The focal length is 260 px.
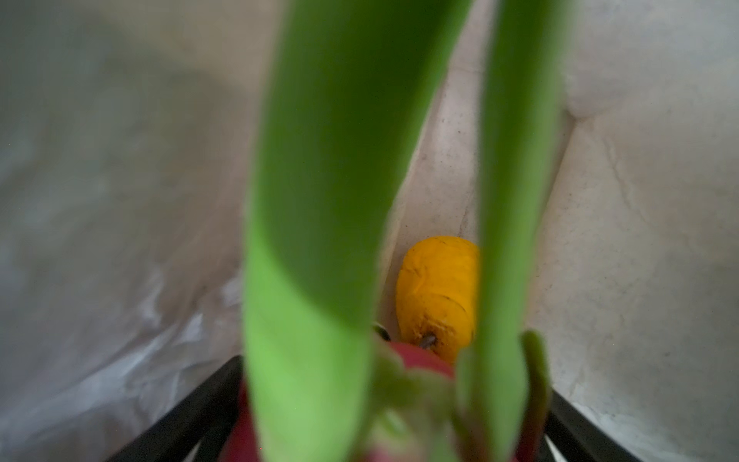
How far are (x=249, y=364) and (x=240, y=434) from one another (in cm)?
2.0

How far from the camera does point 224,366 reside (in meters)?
0.084

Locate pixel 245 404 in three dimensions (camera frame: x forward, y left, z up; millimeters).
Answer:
(90, 44, -59)

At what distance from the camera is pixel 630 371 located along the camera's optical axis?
0.157 meters

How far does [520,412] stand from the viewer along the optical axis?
0.076 m

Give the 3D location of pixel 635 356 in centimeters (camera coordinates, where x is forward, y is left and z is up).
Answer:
(15.7, -15.9, -7.6)

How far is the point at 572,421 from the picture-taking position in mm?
65

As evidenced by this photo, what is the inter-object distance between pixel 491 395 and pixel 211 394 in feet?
0.265

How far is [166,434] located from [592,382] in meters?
0.216

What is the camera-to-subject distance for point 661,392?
15.2 centimetres

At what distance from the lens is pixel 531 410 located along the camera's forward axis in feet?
0.245

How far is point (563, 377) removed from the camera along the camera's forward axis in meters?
0.166

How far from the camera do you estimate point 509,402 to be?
7.6 centimetres

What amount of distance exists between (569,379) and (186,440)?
20.3 cm

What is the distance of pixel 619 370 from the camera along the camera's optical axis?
0.158m

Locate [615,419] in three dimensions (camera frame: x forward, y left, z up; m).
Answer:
(0.156, -0.146, -0.112)
